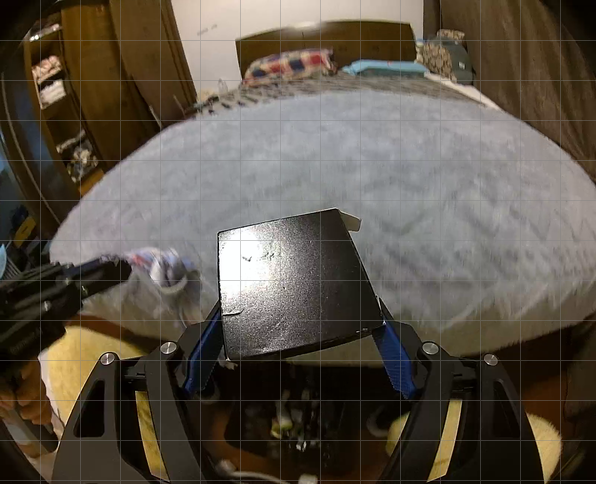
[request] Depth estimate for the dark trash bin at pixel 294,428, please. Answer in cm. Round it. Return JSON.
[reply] {"result_cm": 42}
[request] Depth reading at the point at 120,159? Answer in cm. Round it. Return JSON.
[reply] {"result_cm": 114}
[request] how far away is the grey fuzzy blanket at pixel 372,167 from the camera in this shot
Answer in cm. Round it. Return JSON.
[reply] {"result_cm": 24}
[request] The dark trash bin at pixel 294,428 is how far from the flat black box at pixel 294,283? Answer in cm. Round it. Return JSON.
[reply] {"result_cm": 54}
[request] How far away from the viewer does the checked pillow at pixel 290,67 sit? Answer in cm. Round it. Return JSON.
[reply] {"result_cm": 123}
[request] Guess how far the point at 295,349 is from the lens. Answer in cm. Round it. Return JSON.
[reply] {"result_cm": 8}
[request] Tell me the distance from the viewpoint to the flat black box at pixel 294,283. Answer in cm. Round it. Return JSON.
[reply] {"result_cm": 10}
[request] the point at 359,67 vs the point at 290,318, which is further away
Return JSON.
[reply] {"result": "point at 359,67"}
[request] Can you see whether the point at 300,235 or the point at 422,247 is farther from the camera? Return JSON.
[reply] {"result": "point at 422,247"}
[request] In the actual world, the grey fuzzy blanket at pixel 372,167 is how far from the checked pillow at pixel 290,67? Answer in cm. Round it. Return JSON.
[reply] {"result_cm": 151}
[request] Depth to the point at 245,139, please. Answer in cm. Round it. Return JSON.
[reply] {"result_cm": 42}
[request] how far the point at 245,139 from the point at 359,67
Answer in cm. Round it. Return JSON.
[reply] {"result_cm": 133}
